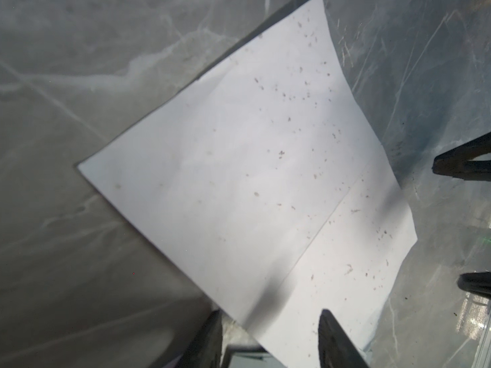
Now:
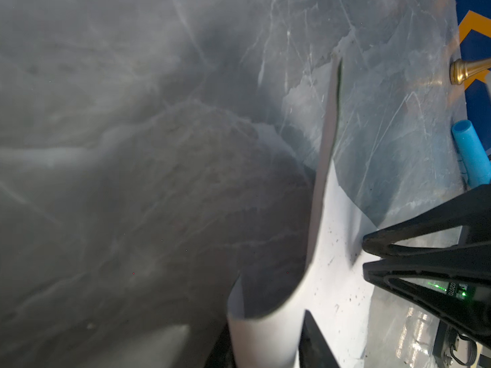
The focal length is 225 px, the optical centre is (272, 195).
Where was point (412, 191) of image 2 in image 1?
[458, 128]
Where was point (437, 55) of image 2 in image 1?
out of view
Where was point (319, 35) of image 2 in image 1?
out of view
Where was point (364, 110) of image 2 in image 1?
[390, 34]
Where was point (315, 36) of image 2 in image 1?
out of view
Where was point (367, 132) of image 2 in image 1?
[395, 59]
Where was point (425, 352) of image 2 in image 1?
[482, 308]
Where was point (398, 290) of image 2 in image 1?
moved
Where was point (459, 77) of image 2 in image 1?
out of view
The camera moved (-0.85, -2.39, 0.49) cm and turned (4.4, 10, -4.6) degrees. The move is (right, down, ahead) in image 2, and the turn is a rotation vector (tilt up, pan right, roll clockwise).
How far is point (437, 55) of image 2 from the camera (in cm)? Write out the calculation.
Match in image 1: out of view, so can't triangulate
Depth by eye ~ 26.1 cm
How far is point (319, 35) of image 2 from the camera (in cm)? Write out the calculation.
Match in image 1: out of view, so can't triangulate
Depth by eye ~ 12.4 cm
